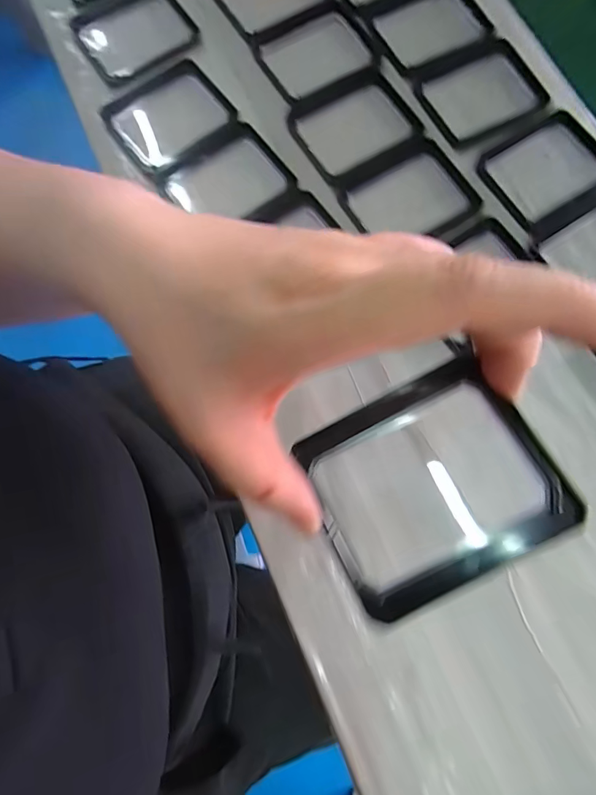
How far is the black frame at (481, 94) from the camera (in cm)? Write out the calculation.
Edges: (431, 120), (526, 64)
Real span ≈ 8.2 cm
Apparent span = sqrt((526 - 431)^2 + (120 - 64)^2) = 110 px
Focal length ≈ 430 px
Distance = focal length * real span / apparent span = 430 * 8.2 / 110 = 32.1 cm
